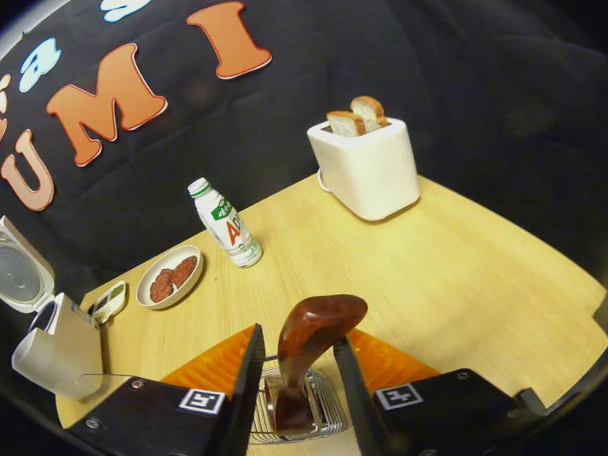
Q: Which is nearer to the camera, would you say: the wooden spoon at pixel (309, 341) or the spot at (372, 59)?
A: the wooden spoon at pixel (309, 341)
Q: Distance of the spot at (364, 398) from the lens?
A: approx. 2.9in
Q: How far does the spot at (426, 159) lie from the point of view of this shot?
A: approx. 31.0in
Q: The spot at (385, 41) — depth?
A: approx. 21.4in
